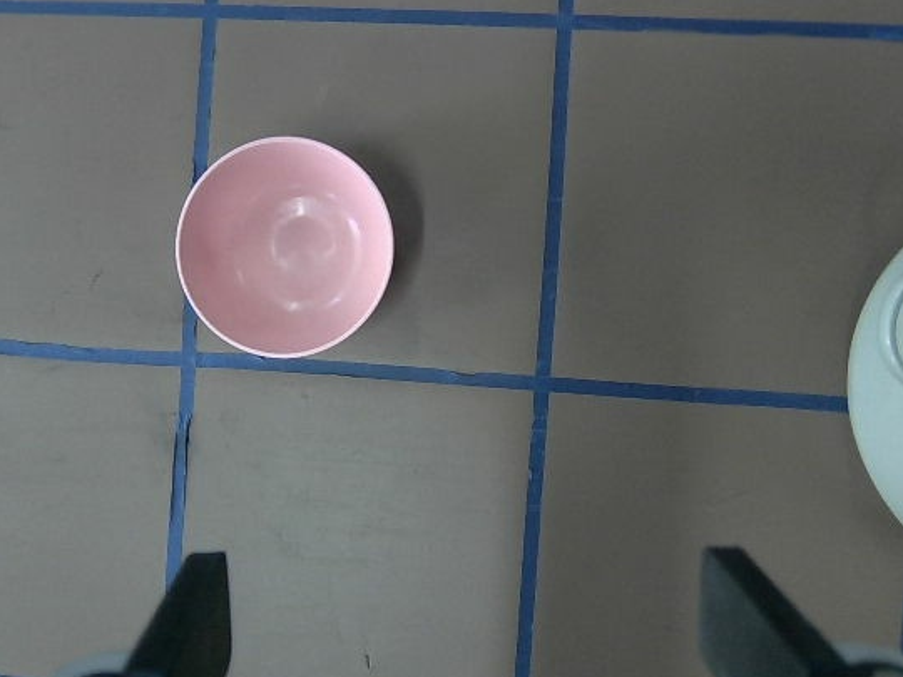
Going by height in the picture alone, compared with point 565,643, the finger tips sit higher.
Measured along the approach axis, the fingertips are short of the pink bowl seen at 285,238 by 368 millimetres.
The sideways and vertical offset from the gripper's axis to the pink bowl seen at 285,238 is 90 millimetres to the left and 54 millimetres up.
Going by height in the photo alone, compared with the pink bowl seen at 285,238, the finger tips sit lower.
